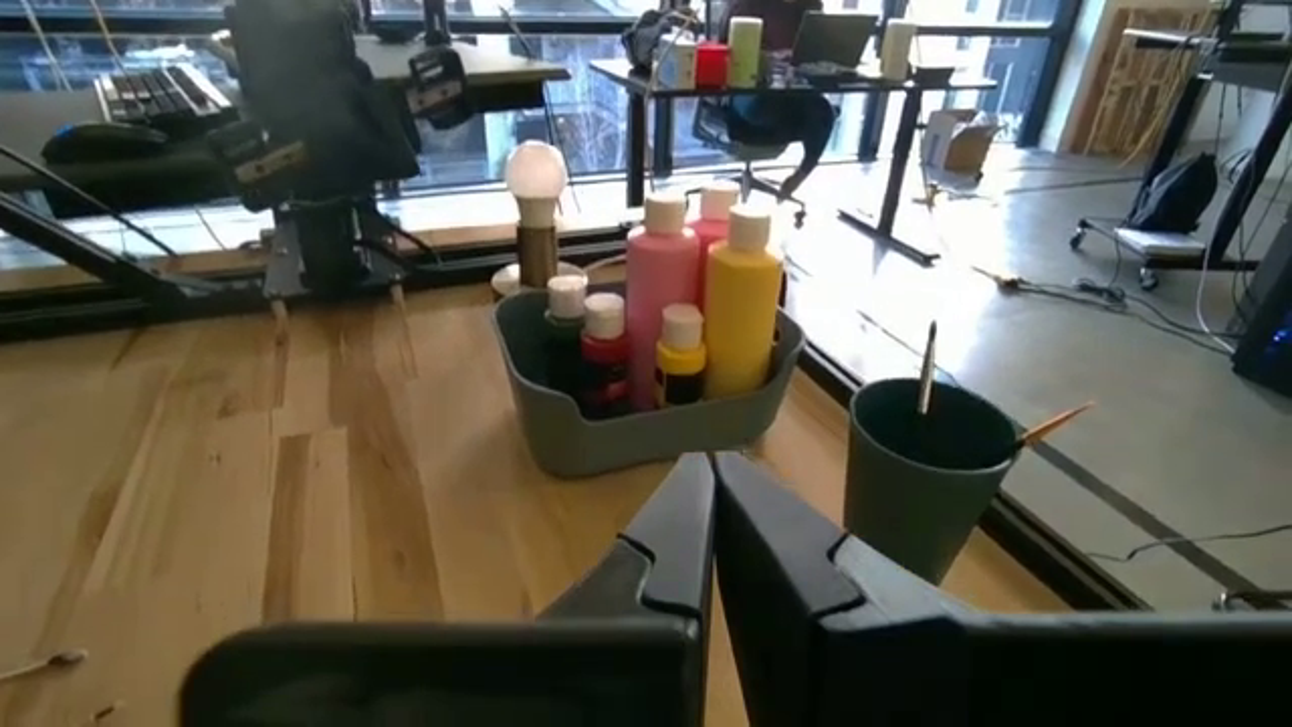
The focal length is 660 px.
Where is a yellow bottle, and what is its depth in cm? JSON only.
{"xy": [741, 269], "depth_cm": 41.3}
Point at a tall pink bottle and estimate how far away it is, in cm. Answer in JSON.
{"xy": [661, 241], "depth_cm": 43.5}
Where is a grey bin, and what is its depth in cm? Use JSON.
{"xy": [580, 447], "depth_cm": 41.7}
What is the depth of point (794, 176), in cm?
320.0
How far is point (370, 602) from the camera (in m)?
0.35
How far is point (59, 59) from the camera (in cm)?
254.2
